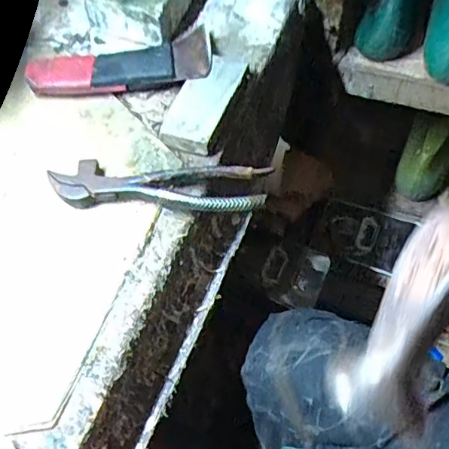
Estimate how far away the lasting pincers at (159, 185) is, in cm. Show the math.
Endpoints: (52, 188), (265, 194)
True size ~ 18.1 cm
Apparent size = sqrt((265 - 52)**2 + (194 - 188)**2) = 213 px
Focal length ~ 500 px
Depth = focal length * true size / apparent size = 500 * 18.1 / 213 = 42.5 cm
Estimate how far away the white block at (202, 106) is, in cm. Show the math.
Endpoints: (223, 56), (178, 152)
True size ~ 9.9 cm
Apparent size = sqrt((223 - 178)**2 + (152 - 56)**2) = 106 px
Depth = focal length * true size / apparent size = 500 * 9.9 / 106 = 46.7 cm
